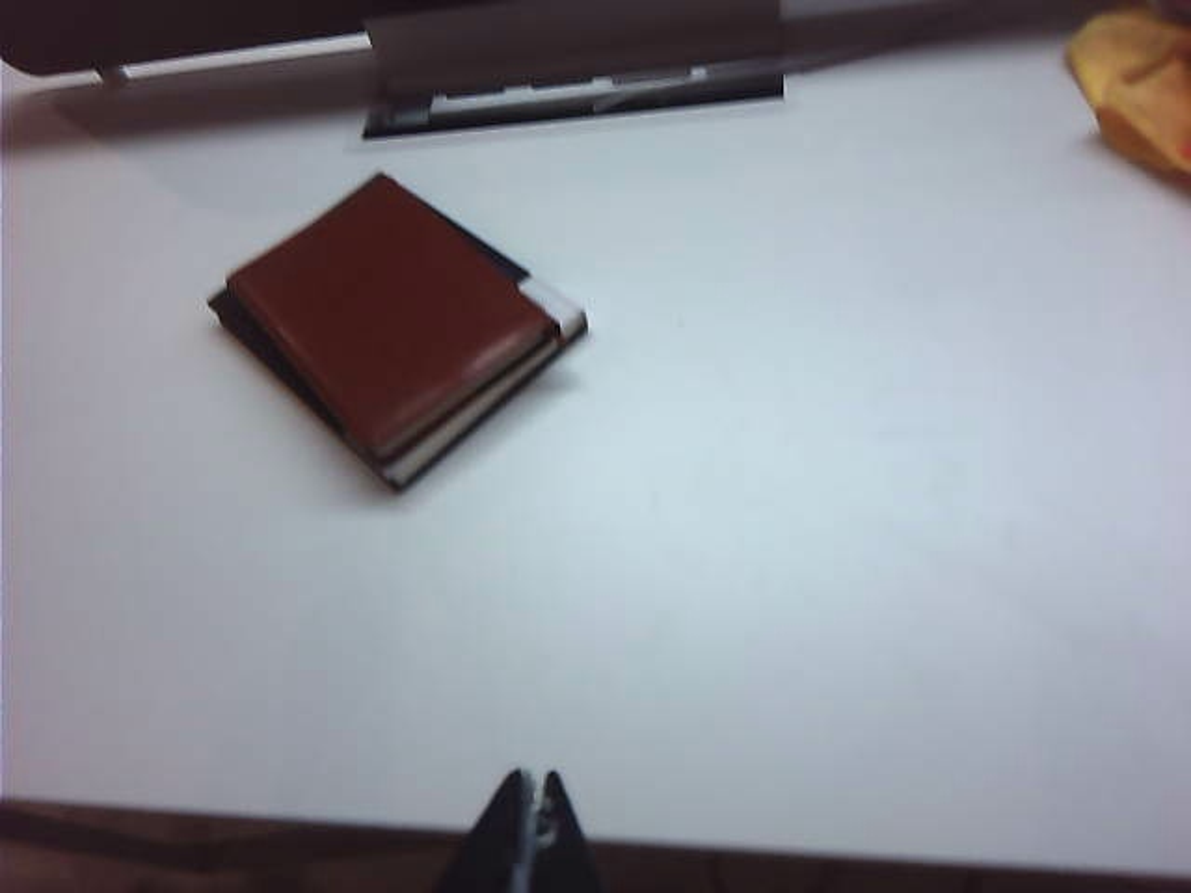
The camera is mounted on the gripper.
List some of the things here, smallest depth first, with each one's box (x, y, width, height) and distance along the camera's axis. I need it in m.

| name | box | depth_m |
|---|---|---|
| brown leather notebook | [210, 175, 376, 311] | 0.569 |
| orange cloth | [1068, 7, 123, 168] | 0.617 |

